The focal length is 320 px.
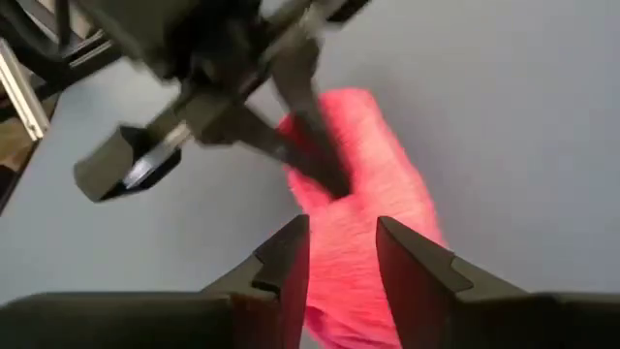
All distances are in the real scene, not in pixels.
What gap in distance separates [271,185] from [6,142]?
18.76 inches

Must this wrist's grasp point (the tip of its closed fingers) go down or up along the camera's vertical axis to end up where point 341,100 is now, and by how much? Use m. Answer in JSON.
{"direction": "up", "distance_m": 0.058}

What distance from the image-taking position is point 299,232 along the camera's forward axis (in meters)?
0.088

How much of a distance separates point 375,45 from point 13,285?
14.96 inches

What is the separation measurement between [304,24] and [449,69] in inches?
4.30

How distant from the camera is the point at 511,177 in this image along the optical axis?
0.156m

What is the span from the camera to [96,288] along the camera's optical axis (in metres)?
0.234

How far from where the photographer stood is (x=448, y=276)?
64 mm

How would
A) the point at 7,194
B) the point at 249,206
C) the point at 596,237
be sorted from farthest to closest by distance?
1. the point at 7,194
2. the point at 249,206
3. the point at 596,237

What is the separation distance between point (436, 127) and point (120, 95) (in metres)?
0.392

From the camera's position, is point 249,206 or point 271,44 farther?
point 249,206

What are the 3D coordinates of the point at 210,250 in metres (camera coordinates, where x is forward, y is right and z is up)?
(0.209, -0.068, -0.050)

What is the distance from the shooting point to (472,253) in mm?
146

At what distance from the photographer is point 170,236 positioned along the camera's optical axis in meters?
0.232

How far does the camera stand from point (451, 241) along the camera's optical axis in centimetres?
15.2

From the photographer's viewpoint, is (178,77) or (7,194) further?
(7,194)

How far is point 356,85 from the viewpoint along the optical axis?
0.237 meters

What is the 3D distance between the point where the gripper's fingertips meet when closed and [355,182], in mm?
46

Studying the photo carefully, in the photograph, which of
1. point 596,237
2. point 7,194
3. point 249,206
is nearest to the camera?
point 596,237

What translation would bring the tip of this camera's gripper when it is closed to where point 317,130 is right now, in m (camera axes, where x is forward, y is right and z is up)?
(0.042, -0.008, 0.041)

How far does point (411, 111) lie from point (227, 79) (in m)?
0.119

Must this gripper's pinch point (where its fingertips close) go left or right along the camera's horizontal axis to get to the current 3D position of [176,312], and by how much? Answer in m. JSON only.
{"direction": "left", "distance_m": 0.025}

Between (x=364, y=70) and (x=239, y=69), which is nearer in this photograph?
(x=239, y=69)

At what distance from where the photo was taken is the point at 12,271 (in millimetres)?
290

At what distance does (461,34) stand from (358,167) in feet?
0.476

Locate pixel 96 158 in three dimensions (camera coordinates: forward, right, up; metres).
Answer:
(0.141, -0.098, 0.008)

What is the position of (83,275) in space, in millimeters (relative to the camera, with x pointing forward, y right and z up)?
(247, -182, -79)
